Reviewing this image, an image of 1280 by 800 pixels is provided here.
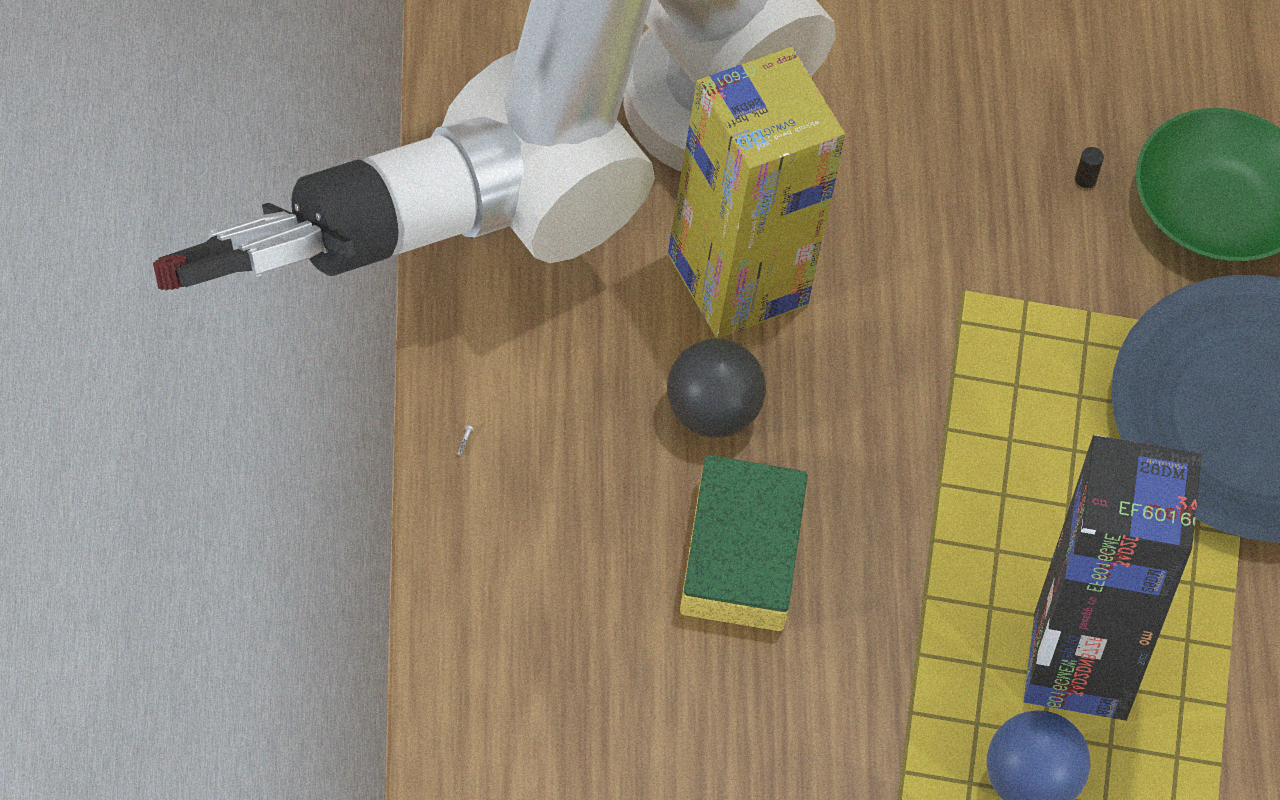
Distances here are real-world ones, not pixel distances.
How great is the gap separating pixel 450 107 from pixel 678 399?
247 millimetres

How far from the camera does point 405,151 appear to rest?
3030mm

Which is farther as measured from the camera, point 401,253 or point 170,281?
point 401,253

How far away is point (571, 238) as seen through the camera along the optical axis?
307.9 cm

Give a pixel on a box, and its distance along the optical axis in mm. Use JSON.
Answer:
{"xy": [1112, 576], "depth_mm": 2876}

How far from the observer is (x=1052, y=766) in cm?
293.5

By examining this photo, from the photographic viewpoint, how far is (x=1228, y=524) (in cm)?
309.3

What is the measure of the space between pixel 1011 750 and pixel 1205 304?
1.347 ft

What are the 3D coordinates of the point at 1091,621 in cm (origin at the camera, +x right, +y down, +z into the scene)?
(28.7, 14.1, 292.6)

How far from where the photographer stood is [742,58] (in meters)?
3.105

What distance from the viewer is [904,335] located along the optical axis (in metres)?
3.173

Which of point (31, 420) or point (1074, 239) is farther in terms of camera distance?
point (31, 420)

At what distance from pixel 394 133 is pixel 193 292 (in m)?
0.250

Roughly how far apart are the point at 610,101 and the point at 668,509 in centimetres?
27.9

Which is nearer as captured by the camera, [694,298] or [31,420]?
[694,298]

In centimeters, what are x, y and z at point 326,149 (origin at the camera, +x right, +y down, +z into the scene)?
(-28.2, -22.5, 415.0)

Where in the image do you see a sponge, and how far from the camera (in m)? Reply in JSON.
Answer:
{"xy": [744, 543], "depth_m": 3.036}

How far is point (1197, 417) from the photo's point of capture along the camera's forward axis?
3.152 m

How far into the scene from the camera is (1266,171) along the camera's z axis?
128.43 inches
